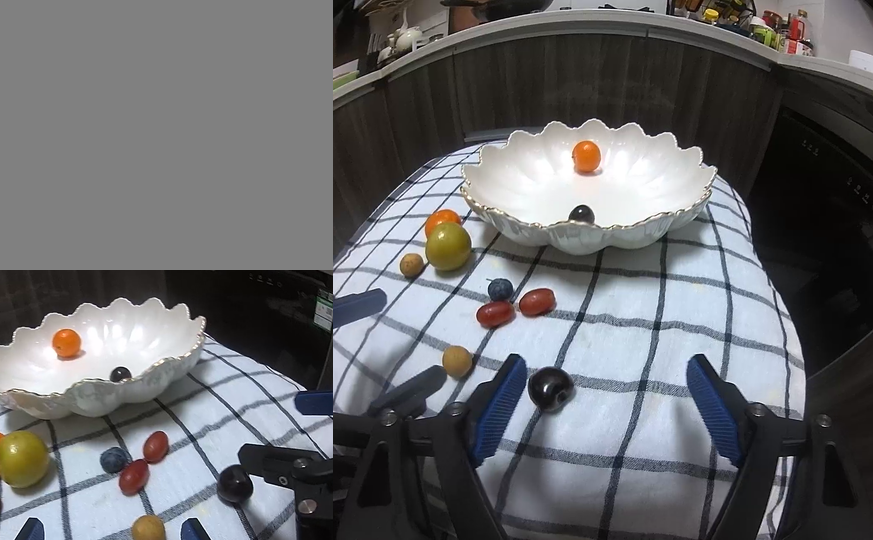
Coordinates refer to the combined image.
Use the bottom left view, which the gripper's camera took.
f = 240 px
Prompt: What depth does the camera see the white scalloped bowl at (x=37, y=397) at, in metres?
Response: 0.173 m

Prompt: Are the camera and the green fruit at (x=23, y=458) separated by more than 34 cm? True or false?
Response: false

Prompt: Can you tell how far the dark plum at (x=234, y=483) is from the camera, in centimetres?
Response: 15.4 cm

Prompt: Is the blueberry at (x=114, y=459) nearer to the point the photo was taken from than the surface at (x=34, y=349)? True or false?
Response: true

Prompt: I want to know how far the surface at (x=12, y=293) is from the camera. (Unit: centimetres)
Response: 56.0 cm

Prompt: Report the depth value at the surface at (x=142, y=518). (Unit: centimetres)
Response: 13.5 cm

